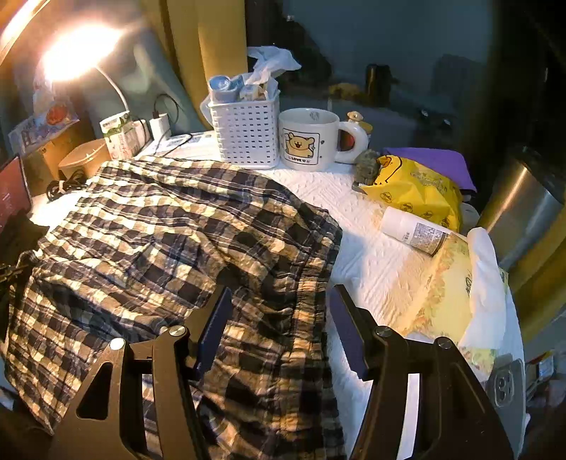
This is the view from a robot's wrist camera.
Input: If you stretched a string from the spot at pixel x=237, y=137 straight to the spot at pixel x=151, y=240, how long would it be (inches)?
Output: 7.4
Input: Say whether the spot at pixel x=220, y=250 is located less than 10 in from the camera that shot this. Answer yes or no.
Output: Yes.
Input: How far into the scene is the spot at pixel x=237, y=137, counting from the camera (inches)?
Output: 11.7
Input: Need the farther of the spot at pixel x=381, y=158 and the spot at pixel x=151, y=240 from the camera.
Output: spot at pixel x=381, y=158
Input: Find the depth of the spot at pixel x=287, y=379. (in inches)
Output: 4.6
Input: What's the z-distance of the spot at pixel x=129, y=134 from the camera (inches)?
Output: 13.8
